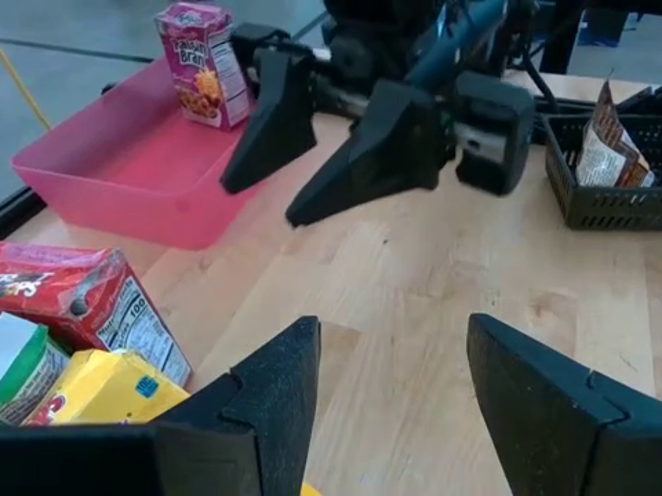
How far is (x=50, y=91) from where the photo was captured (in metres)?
2.784

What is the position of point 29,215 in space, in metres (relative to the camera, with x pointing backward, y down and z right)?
(-0.439, -0.031, -0.289)

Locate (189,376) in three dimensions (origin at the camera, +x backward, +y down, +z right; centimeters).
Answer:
(-29.7, 8.5, -9.3)

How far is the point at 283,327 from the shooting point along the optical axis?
32.4 centimetres

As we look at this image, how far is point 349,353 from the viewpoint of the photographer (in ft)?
0.995

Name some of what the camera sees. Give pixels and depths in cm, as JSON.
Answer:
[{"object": "pink box", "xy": [203, 62], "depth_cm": 47.4}, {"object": "brown packet", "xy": [608, 138], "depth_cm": 33.9}]

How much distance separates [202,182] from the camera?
0.356 m

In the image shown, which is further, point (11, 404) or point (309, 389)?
point (11, 404)

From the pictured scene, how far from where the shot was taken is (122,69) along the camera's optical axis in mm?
2960

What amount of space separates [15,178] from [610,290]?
241.6 centimetres

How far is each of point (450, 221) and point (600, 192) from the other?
4.65 inches

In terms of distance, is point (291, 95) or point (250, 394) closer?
point (250, 394)

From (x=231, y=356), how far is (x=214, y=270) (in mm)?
86

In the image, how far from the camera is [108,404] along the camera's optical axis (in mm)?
167

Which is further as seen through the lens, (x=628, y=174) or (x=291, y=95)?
(x=628, y=174)

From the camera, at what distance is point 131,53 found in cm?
315.0

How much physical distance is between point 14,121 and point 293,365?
10.088ft

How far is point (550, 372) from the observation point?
72mm
